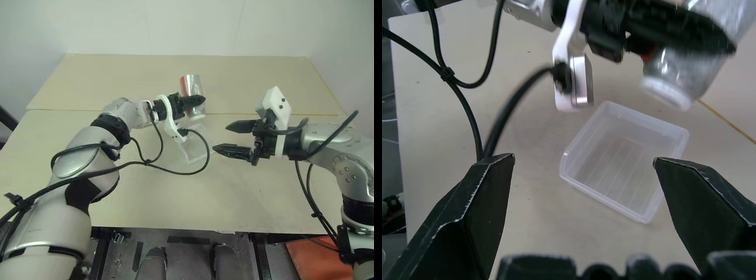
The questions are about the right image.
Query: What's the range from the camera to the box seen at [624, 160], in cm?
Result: Approx. 27.8 cm.
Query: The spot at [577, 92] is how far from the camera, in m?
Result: Approx. 0.176 m.
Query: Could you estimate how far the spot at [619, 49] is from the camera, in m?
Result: Approx. 0.177 m.
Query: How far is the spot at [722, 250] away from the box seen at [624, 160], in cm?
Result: Approx. 21.6 cm.
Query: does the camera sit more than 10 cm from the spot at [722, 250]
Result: Nope.
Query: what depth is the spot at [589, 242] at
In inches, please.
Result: Approx. 8.9 in.
